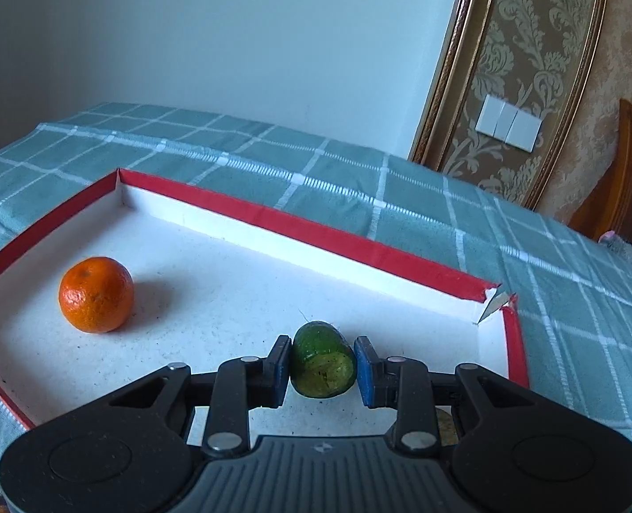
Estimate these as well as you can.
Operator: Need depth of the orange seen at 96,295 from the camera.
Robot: About 0.143 meters
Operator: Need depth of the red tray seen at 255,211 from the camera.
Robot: About 0.230 meters
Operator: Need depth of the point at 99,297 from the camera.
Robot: About 0.144 meters
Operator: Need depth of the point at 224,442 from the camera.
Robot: About 0.055 meters
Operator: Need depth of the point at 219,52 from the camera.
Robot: About 0.605 meters
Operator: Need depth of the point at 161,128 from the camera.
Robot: About 0.422 meters
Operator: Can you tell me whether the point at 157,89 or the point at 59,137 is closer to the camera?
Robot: The point at 59,137
